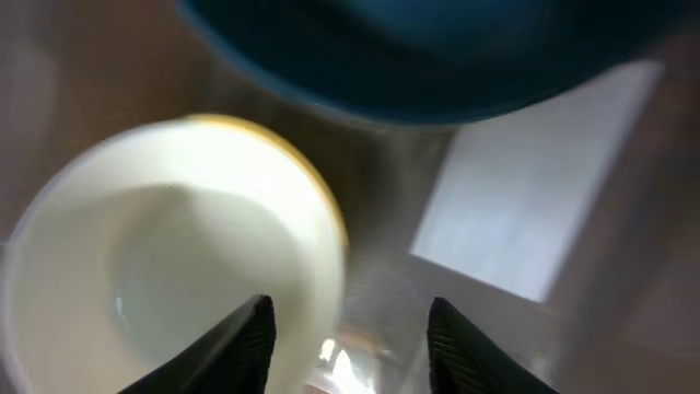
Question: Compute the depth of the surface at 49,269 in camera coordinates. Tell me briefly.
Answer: It's 141mm away.

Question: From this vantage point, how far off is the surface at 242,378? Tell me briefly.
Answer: Somewhere near 75mm.

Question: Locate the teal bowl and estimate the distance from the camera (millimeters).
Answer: 439,55, 162mm

